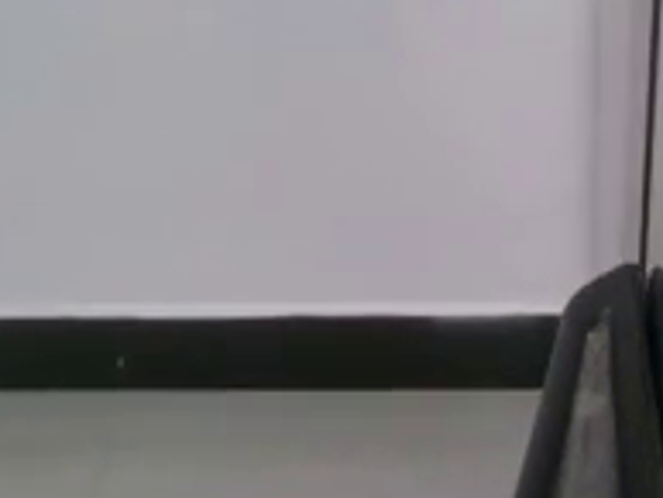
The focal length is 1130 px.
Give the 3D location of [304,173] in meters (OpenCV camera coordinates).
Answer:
(-0.014, -0.045, 0.705)

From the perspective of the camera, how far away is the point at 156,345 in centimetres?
77.9

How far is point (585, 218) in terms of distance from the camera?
69.4cm

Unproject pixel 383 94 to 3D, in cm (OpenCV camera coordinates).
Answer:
(3.2, -8.9, 66.9)

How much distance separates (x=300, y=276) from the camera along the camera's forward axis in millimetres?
745

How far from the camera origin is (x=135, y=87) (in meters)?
0.695

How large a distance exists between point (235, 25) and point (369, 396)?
0.258 meters

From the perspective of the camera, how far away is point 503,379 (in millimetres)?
753

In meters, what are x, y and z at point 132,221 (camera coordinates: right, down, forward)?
(-0.120, -0.015, 0.743)

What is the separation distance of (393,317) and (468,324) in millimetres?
50

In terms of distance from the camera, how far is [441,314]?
2.423ft

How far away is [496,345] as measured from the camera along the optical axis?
0.742m

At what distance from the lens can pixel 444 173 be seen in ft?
2.262

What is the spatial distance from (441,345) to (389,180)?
12.2 centimetres

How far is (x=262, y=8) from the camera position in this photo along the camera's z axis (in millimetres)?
656

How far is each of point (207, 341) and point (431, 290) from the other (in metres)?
0.153
